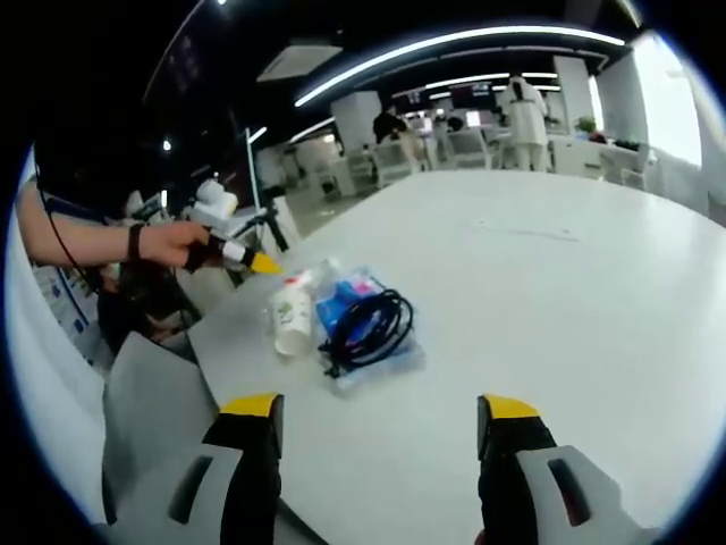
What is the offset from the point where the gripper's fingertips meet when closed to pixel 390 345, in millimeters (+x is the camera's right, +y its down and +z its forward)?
(8, 16, 137)

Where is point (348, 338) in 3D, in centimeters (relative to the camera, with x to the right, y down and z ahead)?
(-3.1, 7.1, 29.3)

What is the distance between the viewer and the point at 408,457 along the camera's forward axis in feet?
0.575

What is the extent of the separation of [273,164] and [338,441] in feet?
17.072

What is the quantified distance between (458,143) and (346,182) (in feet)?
7.353

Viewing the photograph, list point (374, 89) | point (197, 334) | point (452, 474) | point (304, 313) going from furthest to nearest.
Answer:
1. point (374, 89)
2. point (197, 334)
3. point (304, 313)
4. point (452, 474)

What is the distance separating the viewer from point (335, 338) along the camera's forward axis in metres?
0.299

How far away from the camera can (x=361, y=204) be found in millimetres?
863

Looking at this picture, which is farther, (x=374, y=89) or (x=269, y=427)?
(x=374, y=89)

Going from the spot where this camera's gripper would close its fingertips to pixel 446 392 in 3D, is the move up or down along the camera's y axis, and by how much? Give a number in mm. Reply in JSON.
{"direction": "down", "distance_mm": 58}

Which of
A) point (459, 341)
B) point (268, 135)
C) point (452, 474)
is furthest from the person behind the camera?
point (268, 135)

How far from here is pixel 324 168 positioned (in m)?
4.230

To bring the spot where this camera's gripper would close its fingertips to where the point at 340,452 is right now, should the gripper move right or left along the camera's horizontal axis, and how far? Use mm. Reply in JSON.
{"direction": "left", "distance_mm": 44}

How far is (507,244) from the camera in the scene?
0.397 metres

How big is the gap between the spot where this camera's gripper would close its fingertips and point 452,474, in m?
0.125

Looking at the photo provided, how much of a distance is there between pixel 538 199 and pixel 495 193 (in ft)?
0.465

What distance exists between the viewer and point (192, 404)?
277 mm

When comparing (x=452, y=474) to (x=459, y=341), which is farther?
(x=459, y=341)

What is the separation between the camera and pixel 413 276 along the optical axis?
0.401 meters

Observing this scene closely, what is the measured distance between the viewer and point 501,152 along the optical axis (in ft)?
7.881

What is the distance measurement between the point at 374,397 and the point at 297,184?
16.293 ft

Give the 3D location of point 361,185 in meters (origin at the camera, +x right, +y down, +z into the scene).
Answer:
(-0.203, -1.626, 3.806)

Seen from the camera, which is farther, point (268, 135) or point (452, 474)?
point (268, 135)

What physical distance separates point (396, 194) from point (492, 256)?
22.29 inches

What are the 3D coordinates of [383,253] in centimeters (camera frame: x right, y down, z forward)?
(2.2, -6.0, 49.8)

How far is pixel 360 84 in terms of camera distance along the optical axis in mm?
3699

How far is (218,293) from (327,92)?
4768mm
